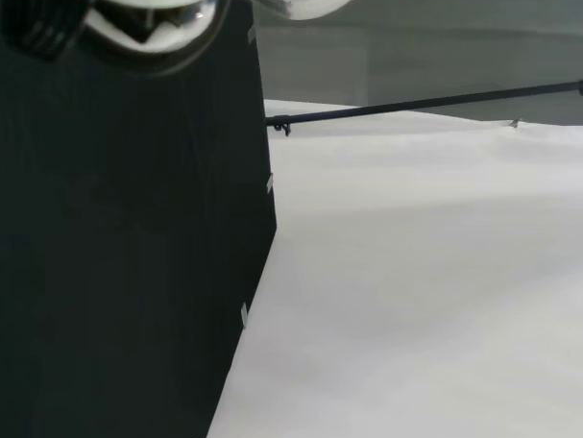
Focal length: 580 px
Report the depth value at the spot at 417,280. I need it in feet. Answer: 3.4 ft
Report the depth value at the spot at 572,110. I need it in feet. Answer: 4.5 ft
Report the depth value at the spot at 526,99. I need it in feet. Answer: 4.5 ft
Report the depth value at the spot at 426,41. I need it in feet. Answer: 4.3 ft
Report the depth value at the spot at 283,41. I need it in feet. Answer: 4.4 ft
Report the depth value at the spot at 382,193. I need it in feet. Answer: 4.0 ft
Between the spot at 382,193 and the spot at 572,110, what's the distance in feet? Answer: 1.7 ft
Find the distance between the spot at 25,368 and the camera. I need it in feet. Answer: 1.4 ft
